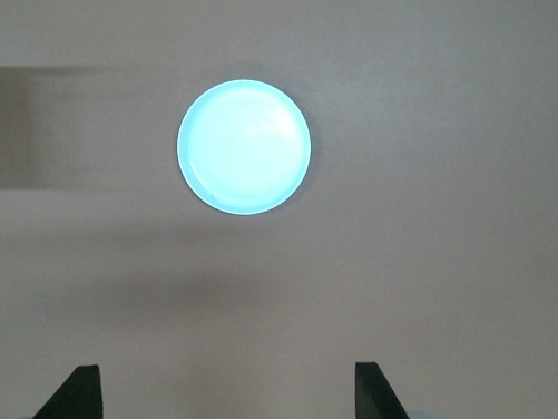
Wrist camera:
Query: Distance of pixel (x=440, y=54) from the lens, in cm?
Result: roughly 60.3 centimetres
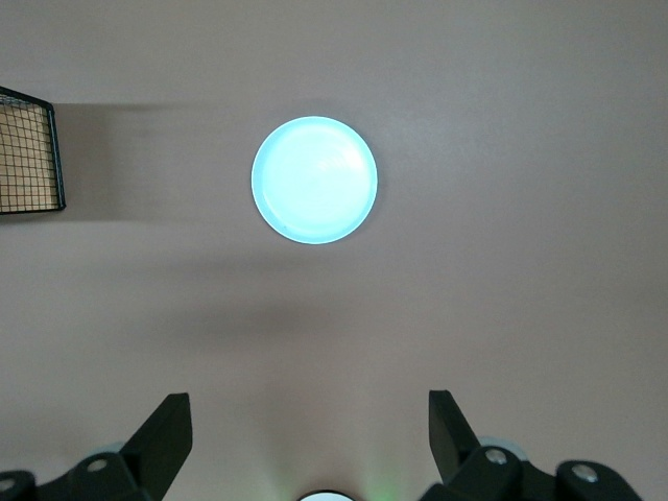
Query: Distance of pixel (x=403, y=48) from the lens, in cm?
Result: roughly 57.7 centimetres
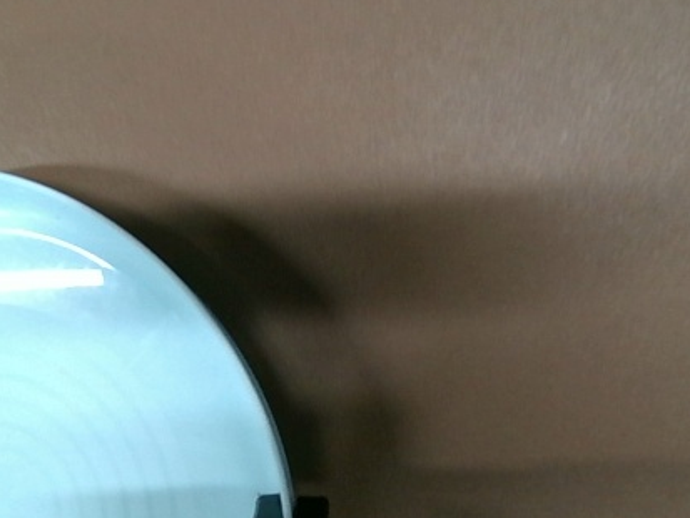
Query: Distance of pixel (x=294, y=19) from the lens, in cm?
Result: roughly 15.3 centimetres
